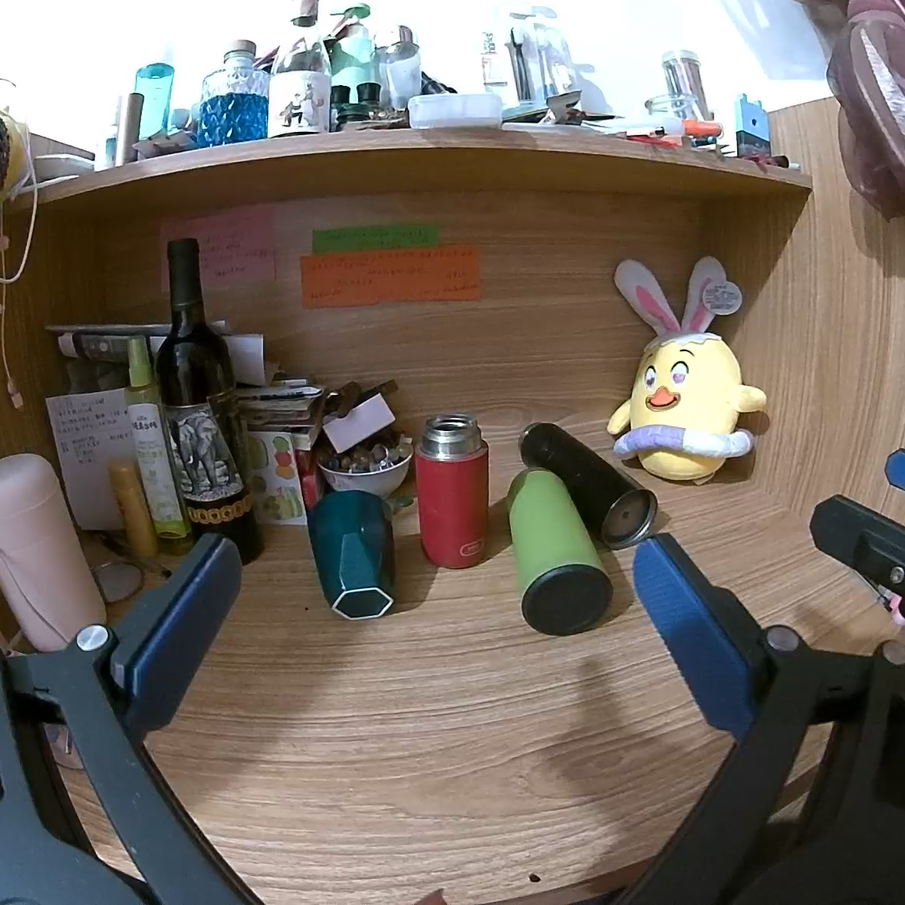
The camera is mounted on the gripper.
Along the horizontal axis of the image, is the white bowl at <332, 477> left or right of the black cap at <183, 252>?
right
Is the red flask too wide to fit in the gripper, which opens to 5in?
No
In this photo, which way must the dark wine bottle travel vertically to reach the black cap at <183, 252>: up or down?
up
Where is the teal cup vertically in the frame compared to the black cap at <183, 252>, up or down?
down
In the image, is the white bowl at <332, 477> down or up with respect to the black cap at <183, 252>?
down
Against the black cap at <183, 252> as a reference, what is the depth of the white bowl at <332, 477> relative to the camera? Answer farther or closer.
farther
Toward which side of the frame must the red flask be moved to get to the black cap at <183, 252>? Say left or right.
left
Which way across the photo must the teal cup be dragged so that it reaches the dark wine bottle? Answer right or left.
left
